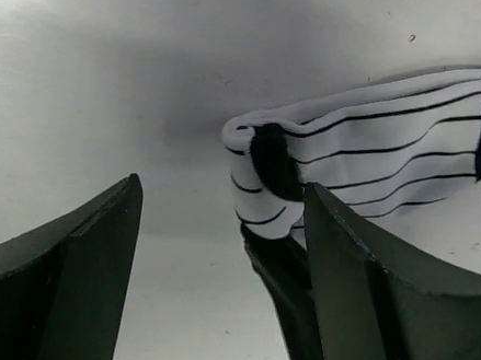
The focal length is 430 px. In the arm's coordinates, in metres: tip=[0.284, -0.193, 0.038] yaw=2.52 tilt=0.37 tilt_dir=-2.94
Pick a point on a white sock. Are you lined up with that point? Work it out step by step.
White sock: at (396, 146)
Going straight down, the gripper lands at: (205, 135)
Error right in the picture ~ 0.088 m
Error up in the picture ~ -0.016 m
Picture right, in the arm's axes = (cos(yaw), sin(yaw)) = (cos(2.52), sin(2.52)) = (-0.813, 0.582)
Picture up, in the arm's axes = (-sin(yaw), cos(yaw)) = (-0.582, -0.813)
Move = error right * picture right + error up * picture up = 0.088 * (-0.813, 0.582) + (-0.016) * (-0.582, -0.813) = (-0.062, 0.064) m
New position = tip + move = (0.284, -0.193) + (-0.062, 0.064) = (0.222, -0.129) m
Length of the move = sqrt((-0.062)**2 + 0.064**2) = 0.089 m
Lined up (within 0.02 m)? 0.089 >= 0.02, so no
